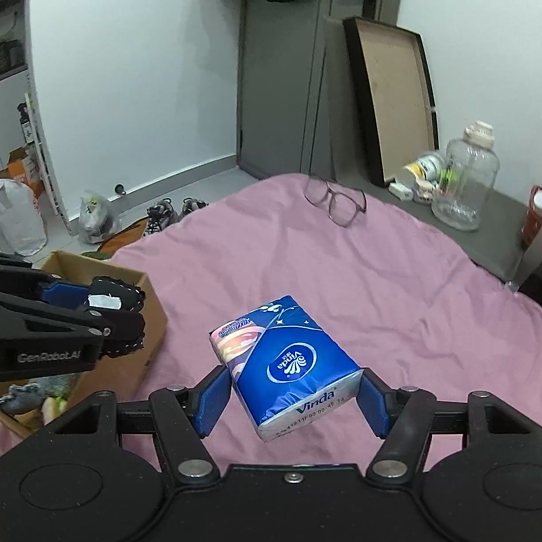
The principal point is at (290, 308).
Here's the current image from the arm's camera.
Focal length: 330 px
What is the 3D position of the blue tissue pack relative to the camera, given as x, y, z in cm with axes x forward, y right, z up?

(12.8, -0.1, -3.2)

